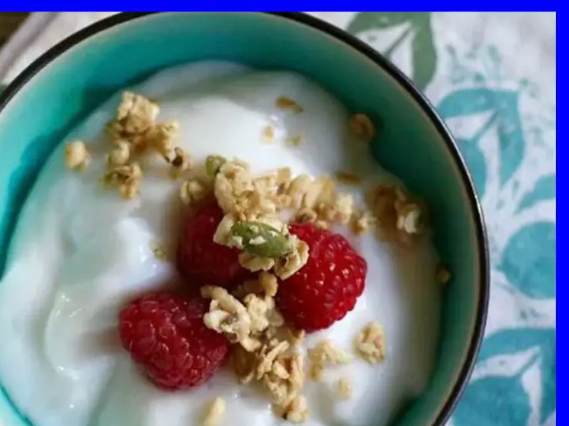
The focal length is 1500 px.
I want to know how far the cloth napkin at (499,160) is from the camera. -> 36.1 cm
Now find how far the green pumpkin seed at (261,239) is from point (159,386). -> 4.1 cm
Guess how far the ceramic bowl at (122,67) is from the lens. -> 33.9 cm
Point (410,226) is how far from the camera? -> 32.7 cm
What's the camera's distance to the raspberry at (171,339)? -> 31.0 cm
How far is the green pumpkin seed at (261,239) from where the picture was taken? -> 30.3 cm
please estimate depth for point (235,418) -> 32.1 cm
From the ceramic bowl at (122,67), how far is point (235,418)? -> 8.3 cm
